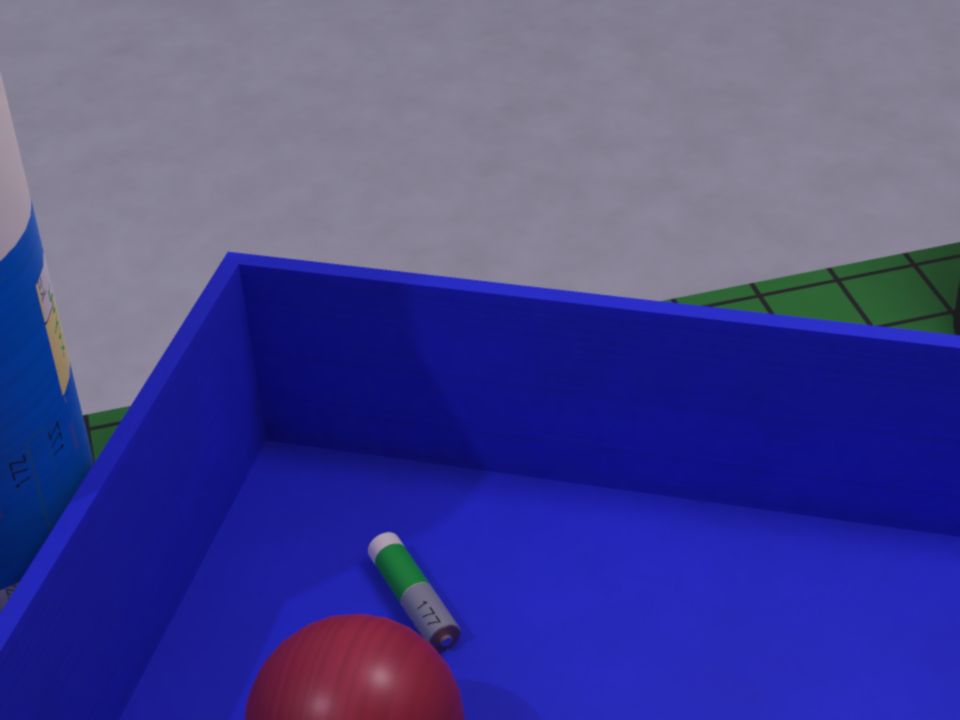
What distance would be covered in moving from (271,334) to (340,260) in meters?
1.284

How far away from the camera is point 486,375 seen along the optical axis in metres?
0.555

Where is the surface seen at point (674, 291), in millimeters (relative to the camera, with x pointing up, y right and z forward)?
(68, 193, 1778)

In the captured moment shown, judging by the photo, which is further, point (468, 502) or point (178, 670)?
point (468, 502)

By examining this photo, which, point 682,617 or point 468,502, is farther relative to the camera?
point 468,502

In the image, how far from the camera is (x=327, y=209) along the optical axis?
1.921 m

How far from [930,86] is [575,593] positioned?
5.424 feet

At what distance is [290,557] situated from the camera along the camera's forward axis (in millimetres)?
553

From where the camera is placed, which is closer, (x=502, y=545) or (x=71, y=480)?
(x=71, y=480)

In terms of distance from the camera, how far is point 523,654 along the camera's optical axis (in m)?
0.518

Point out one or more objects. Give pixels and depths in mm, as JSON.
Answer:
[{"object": "battery", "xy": [414, 592], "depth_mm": 525}]

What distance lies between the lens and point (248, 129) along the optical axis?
2.059 metres

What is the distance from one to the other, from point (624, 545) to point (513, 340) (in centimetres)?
7.2

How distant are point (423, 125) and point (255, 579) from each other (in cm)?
154.0

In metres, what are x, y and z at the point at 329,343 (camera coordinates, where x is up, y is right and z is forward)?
(0.005, -0.047, 0.563)

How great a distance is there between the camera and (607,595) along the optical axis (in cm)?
53.4

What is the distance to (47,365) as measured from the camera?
456 millimetres

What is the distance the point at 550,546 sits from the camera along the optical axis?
1.810 ft
